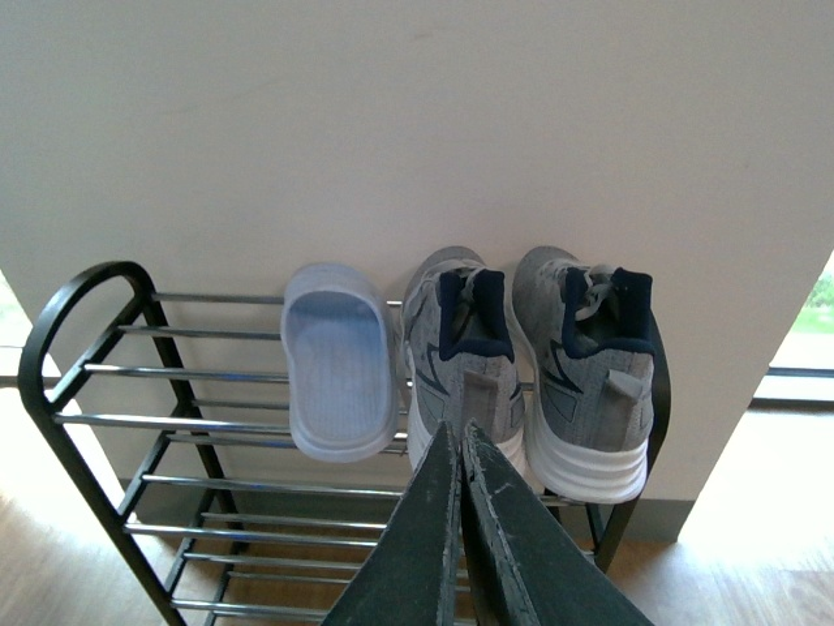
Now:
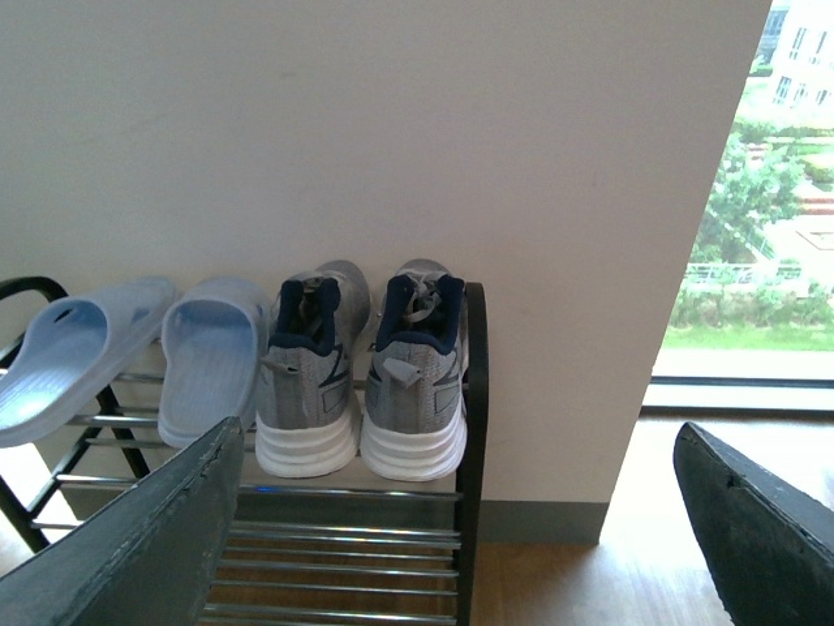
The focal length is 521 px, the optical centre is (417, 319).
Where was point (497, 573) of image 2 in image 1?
hidden
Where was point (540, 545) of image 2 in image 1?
hidden
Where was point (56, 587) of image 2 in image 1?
on the gripper
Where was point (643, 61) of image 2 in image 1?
[684, 25]
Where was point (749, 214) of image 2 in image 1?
hidden
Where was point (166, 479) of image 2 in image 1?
on the gripper
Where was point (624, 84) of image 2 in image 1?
[662, 52]
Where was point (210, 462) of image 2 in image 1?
on the gripper
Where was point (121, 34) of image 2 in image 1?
out of view
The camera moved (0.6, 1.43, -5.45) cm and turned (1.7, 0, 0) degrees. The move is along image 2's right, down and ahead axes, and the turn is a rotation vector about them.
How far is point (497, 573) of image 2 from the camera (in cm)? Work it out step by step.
Match in image 1: hidden, so can't triangulate
Depth ≈ 87.1 cm
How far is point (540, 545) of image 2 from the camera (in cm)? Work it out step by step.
Match in image 1: hidden, so can't triangulate
Depth ≈ 90.9 cm
